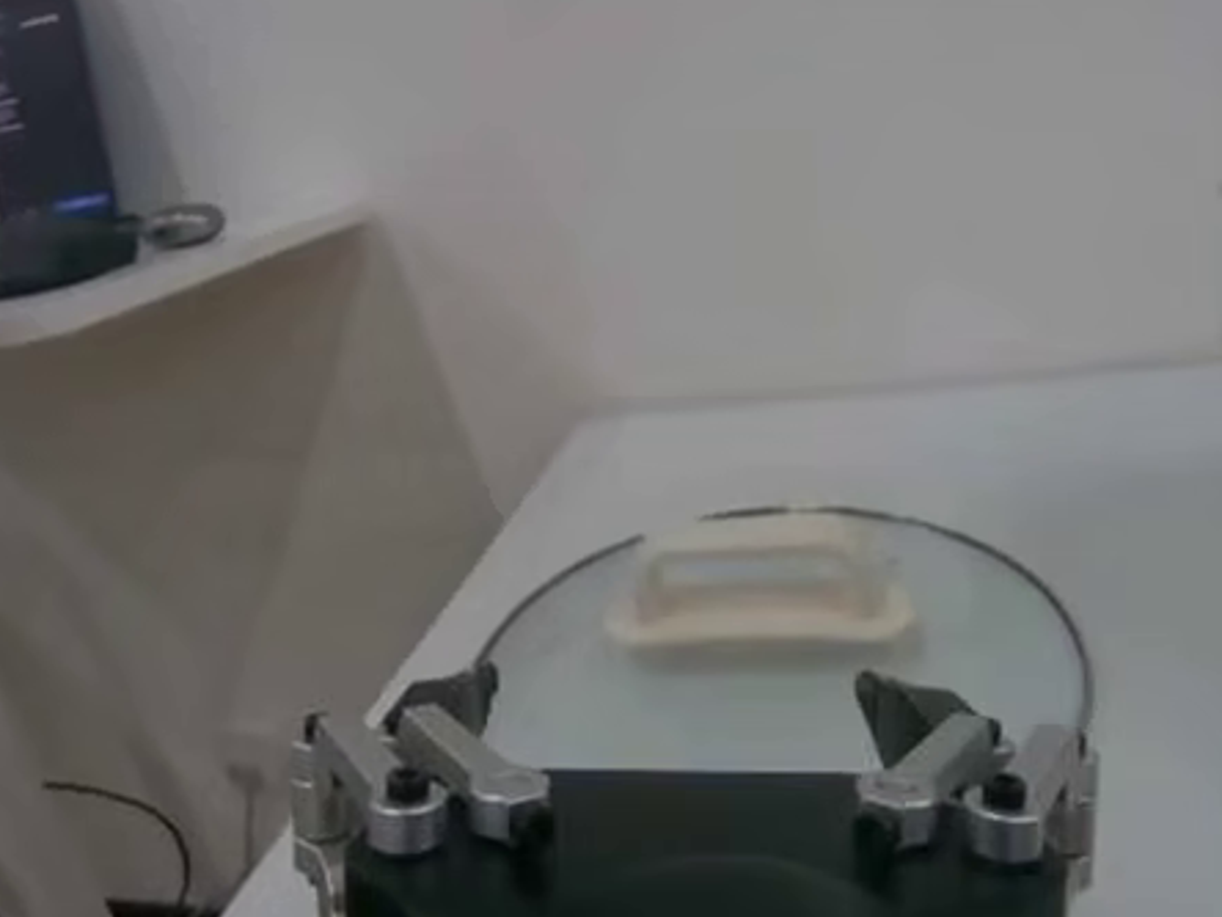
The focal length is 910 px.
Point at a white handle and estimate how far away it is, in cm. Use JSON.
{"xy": [758, 582], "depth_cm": 40.7}
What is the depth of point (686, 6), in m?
0.633
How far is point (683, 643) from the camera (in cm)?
43.5
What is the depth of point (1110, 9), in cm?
58.3
